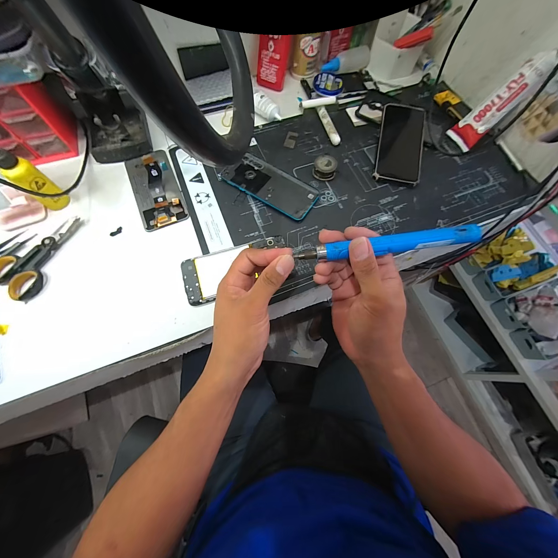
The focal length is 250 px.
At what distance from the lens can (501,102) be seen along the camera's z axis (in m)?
0.416

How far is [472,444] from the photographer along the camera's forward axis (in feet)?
0.903

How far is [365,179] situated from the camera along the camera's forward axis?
440 millimetres

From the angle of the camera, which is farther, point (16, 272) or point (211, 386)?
point (16, 272)

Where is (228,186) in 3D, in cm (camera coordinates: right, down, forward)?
(-8.6, -15.9, 41.9)

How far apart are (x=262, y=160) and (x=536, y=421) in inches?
51.22

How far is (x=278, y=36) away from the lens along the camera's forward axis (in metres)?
0.454

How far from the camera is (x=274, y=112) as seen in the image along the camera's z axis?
470 millimetres

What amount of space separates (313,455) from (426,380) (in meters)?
0.964

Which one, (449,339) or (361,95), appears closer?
(361,95)

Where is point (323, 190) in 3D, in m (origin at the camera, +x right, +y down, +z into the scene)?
(0.077, -0.154, 0.426)

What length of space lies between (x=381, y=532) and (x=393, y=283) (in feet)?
0.762

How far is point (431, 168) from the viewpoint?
44.5cm

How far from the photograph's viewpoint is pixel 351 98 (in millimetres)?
503

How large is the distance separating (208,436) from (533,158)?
69.1 centimetres

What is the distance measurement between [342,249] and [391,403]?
0.178 meters

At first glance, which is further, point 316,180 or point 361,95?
point 361,95

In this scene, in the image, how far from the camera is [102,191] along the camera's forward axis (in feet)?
1.355

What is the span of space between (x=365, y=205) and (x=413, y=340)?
905 mm

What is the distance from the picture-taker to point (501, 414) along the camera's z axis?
0.978 meters

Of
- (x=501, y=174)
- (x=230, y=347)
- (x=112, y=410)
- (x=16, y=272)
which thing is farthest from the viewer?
(x=112, y=410)

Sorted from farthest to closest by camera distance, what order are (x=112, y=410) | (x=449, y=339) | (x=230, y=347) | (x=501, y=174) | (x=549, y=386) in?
(x=449, y=339), (x=112, y=410), (x=549, y=386), (x=501, y=174), (x=230, y=347)

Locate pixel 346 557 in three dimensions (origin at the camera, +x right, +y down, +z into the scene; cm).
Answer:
(5.6, 22.9, 20.2)
